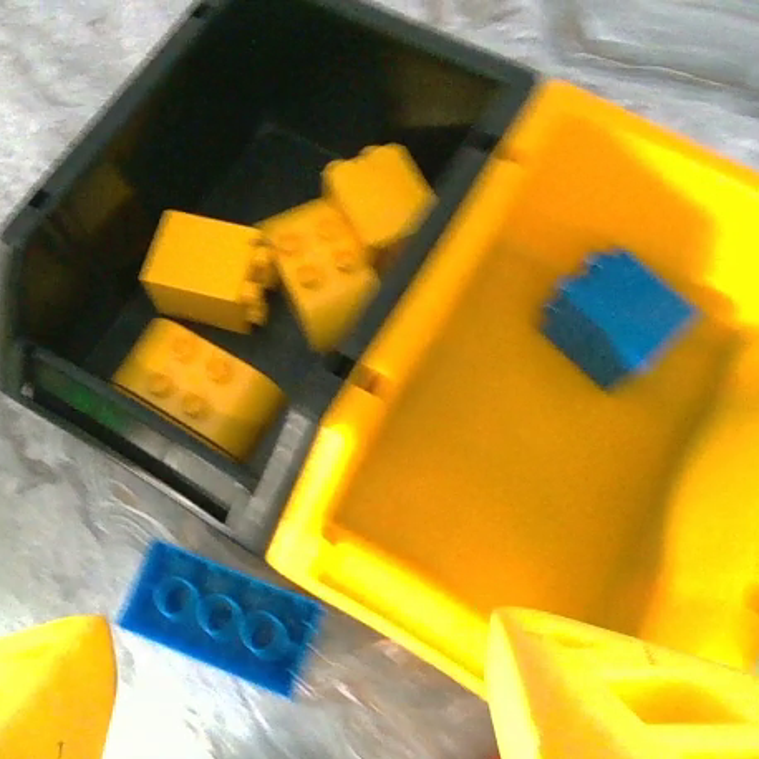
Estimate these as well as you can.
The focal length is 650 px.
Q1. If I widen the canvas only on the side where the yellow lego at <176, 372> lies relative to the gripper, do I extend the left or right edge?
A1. left

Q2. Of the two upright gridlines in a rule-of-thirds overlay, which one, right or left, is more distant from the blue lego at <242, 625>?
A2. right

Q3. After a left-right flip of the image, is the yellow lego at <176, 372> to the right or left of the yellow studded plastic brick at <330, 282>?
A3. right

